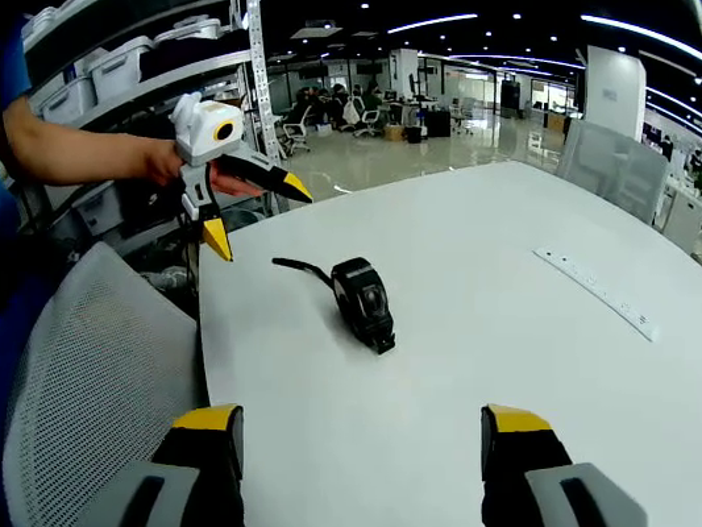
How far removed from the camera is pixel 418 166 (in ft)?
10.932

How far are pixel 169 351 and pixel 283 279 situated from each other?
0.215 m

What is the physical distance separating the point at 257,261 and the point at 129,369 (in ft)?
1.039

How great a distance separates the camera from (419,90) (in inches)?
202.50

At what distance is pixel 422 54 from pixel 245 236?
21.613 ft

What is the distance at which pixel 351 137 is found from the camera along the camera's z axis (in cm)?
507.2

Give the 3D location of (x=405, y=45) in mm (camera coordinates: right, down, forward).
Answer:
(1213, -5049, 4914)

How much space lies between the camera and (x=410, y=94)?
5218mm

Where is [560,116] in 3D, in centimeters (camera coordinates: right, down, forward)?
(432.4, -315.0, 400.3)

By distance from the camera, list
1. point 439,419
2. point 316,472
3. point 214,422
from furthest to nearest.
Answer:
point 439,419 → point 316,472 → point 214,422

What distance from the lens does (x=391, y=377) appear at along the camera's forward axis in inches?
11.22

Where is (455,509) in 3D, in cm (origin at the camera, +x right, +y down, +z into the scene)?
(9.0, 21.0, 15.8)

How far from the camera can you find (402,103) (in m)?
4.694

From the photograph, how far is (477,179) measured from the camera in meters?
0.759

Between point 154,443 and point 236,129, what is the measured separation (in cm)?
35.1

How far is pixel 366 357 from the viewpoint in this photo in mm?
310

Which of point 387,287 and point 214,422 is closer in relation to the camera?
point 214,422

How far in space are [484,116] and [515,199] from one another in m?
5.830

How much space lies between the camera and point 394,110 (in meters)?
4.810

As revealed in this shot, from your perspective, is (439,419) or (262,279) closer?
(439,419)

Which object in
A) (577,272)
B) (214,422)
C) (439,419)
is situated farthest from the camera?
(577,272)

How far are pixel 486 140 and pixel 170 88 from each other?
16.431 feet

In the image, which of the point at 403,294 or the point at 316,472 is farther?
the point at 403,294
